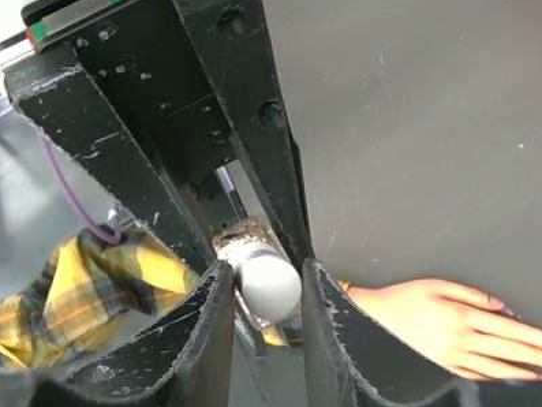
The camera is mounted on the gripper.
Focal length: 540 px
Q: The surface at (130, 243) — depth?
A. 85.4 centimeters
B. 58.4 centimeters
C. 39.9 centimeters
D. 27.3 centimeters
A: B
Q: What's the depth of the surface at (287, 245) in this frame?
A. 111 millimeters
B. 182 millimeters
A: B
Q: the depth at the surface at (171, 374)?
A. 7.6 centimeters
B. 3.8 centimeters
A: A
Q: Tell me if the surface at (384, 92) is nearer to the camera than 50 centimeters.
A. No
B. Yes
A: A
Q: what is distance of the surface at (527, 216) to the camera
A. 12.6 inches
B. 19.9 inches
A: B
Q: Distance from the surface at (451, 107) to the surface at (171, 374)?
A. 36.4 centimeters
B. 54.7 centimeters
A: B
